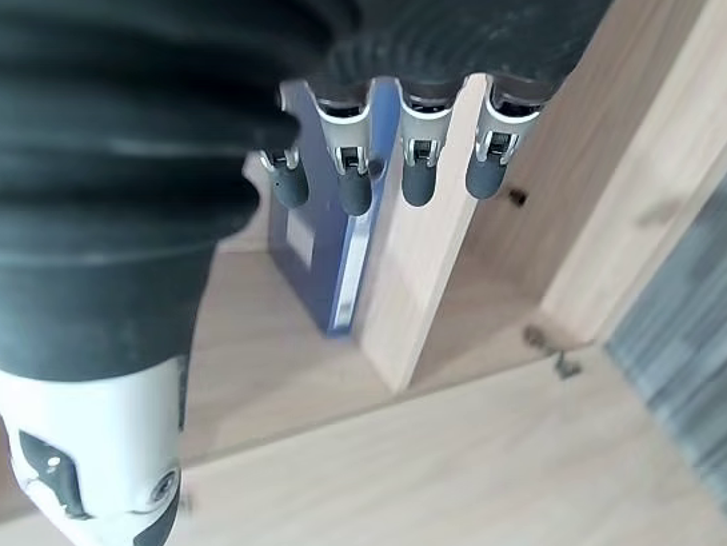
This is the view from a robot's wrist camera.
Operator: How far from the camera would you say the spot at pixel 540,466 is? In mm, please. Roughly is fine.
Robot: Relative to the camera, the spot at pixel 540,466 sits at a depth of 489 millimeters.
Operator: What's the camera's distance to the spot at pixel 654,100? In mm, please. Roughly is fine.
Robot: The estimated depth of the spot at pixel 654,100 from the camera is 589 millimeters.
Operator: please estimate depth for the spot at pixel 658,72
In mm, please. Roughly is fine.
Robot: The picture puts the spot at pixel 658,72 at a depth of 582 millimeters.
Operator: Am I right that the spot at pixel 155,130 is closer to the camera than the spot at pixel 507,38, or not?
Robot: Yes.
Operator: Measure how far the spot at pixel 658,72 and the spot at pixel 402,370 are from each other. In mm, please. Roughly is fine.
Robot: Taking depth into account, the spot at pixel 658,72 and the spot at pixel 402,370 are 511 millimeters apart.
Operator: Depth reading at the spot at pixel 399,285? In mm, please. Roughly is fine.
Robot: Relative to the camera, the spot at pixel 399,285 sits at a depth of 453 millimeters.
Operator: What's the range from the camera to the spot at pixel 402,370? In mm, please. Roughly is fine.
Robot: From the lens, the spot at pixel 402,370 is about 461 millimeters away.
Operator: How far off is the spot at pixel 654,100 from the spot at pixel 507,38? In mm, please. Roughly is fine.
Robot: From the spot at pixel 507,38 to the spot at pixel 654,100 it is 648 millimeters.
